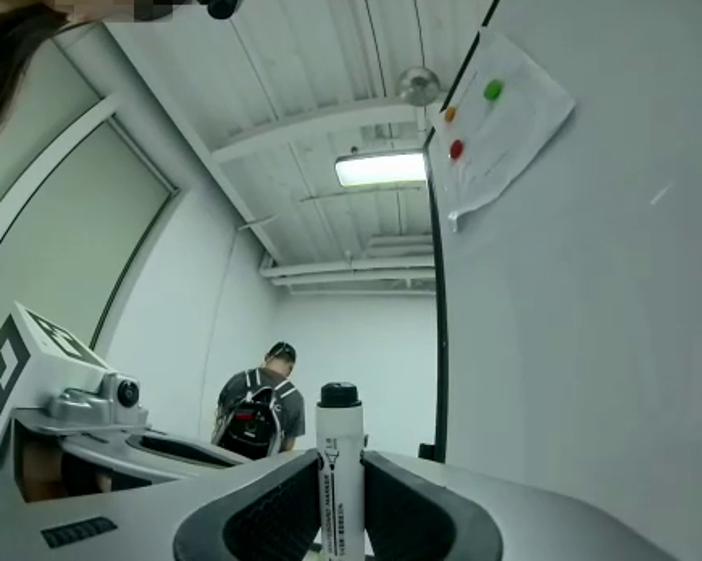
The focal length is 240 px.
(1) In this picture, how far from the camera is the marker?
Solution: 0.09 m
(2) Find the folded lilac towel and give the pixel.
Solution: I don't see any folded lilac towel in this image.
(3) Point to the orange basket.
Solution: I can't find the orange basket in this picture.
